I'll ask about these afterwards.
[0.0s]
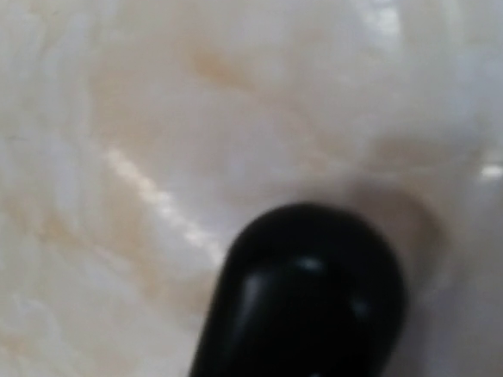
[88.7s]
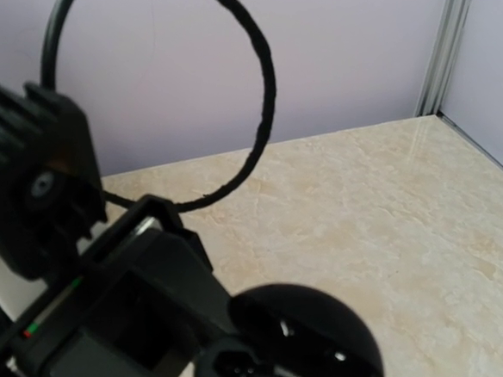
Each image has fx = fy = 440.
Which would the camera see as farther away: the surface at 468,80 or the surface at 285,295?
the surface at 468,80
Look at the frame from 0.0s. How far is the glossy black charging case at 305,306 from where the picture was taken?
0.081 m
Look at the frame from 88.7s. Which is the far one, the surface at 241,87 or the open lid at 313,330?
the surface at 241,87
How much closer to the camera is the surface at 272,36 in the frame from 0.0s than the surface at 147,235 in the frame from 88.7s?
0.061 m
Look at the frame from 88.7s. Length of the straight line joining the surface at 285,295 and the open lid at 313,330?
0.012 m
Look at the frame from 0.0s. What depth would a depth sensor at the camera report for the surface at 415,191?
0.091 m
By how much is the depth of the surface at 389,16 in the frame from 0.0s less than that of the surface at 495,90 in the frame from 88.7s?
0.621 m
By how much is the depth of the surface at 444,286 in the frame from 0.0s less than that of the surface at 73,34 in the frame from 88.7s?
0.435 m
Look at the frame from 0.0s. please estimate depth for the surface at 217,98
0.104 m
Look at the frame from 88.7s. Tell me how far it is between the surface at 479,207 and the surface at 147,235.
0.579 m
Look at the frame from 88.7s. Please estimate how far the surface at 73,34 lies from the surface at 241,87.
0.267 m
